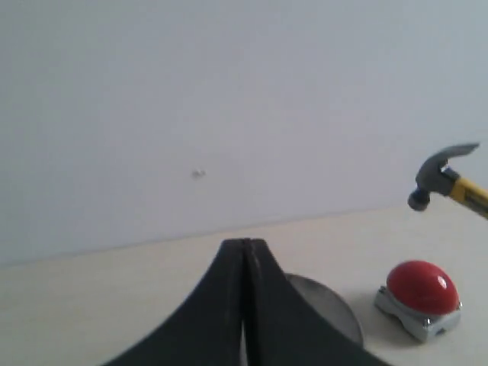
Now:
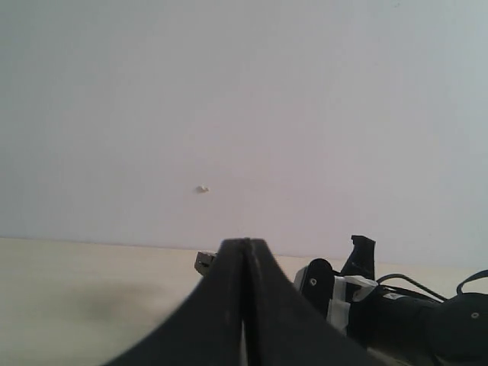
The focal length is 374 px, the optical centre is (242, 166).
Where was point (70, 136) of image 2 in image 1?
[40, 148]
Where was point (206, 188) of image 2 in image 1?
[202, 172]
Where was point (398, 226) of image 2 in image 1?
[410, 169]
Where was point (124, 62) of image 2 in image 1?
[78, 54]
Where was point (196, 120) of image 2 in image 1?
[175, 103]
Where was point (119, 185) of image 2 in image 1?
[108, 188]
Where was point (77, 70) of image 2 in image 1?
[26, 75]
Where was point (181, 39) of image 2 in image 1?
[137, 13]
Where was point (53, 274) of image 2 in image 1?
[61, 298]
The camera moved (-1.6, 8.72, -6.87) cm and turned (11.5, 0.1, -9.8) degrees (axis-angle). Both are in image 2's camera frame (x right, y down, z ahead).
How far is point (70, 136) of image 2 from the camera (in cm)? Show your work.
Same point in image 1: (40, 148)
Lens distortion: small
Without the rotation = (40, 148) rotated by (-11.5, -0.1, 9.8) degrees = (39, 189)
Disparity in y = 189 − 136 = 53 px
Pixels from centre = 189 − 166 = 23 px
Depth = (focal length × move down − pixels from centre × move ahead) / disparity = (374 × 8.72 − 23 × (-6.87)) / 53 = (3261.28 − (-158.01)) / 53 = 3419.29 / 53 = 64.5 cm
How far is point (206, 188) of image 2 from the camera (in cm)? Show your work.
Same point in image 1: (202, 172)
Lens distortion: small
Without the rotation = (202, 172) rotated by (-11.5, -0.1, 9.8) degrees = (193, 241)
Disparity in y = 241 − 188 = 53 px
Pixels from centre = 241 − 166 = 75 px
Depth = (focal length × move down − pixels from centre × move ahead) / disparity = (374 × 8.72 − 75 × (-6.87)) / 53 = (3261.28 − (-515.25)) / 53 = 3776.53 / 53 = 71.3 cm
